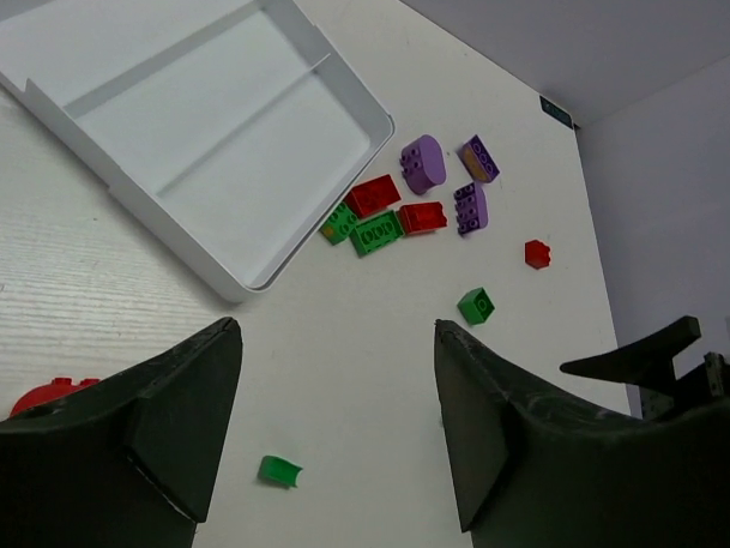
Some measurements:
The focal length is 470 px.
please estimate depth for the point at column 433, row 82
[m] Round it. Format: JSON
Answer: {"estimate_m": 0.65}
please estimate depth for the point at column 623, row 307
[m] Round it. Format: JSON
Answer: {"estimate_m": 0.85}
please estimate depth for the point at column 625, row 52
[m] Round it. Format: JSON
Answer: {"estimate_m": 0.77}
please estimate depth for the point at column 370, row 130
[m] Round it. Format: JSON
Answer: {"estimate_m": 0.53}
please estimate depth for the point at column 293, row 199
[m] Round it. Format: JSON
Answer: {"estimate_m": 0.45}
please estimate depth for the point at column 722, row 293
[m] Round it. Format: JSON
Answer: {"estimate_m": 0.75}
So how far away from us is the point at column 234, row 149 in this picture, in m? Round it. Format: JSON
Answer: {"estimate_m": 0.42}
